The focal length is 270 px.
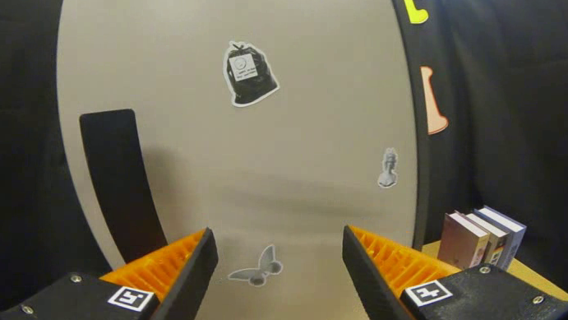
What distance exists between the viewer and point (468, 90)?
0.855 metres

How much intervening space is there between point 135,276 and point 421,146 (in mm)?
320

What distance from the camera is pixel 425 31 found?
87.0 cm

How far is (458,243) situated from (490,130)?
61.3 cm

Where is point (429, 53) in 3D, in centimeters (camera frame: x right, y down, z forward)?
(59.1, -46.4, 88.3)

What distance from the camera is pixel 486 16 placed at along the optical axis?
0.690 meters

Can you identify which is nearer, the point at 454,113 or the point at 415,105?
the point at 415,105

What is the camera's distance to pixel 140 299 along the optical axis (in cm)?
7.3

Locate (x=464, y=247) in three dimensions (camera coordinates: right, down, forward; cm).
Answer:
(37.4, 23.0, 44.7)

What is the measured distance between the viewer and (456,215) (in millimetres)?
525

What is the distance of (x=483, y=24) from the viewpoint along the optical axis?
0.716m

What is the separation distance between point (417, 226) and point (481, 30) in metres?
0.991

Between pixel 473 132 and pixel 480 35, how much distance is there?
1.491 feet

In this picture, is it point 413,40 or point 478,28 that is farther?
point 478,28

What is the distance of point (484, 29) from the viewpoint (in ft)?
2.363

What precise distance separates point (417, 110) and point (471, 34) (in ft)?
3.064

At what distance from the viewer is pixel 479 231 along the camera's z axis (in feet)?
1.372

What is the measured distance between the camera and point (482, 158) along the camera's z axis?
84.3 centimetres

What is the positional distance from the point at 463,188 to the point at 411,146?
871 millimetres

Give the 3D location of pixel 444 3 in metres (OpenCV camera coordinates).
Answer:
(0.732, -0.755, 0.841)

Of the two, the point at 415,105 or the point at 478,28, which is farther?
the point at 478,28
